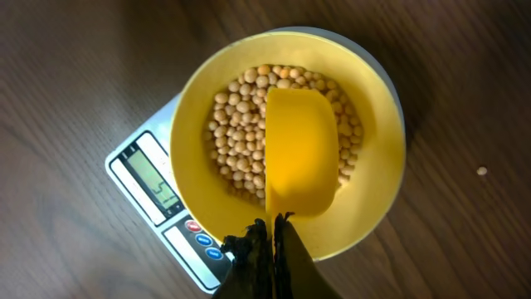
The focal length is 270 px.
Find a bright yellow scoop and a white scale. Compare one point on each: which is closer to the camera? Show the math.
Bright yellow scoop: pixel (301, 135), depth ≈ 11.1 cm
White scale: pixel (137, 163), depth ≈ 21.8 cm
Depths: 11.1 < 21.8
Closer to the camera: bright yellow scoop
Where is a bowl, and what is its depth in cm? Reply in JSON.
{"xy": [330, 232], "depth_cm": 15.3}
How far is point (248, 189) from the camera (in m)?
0.18
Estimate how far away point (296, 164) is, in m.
0.11
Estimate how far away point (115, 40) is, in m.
0.22
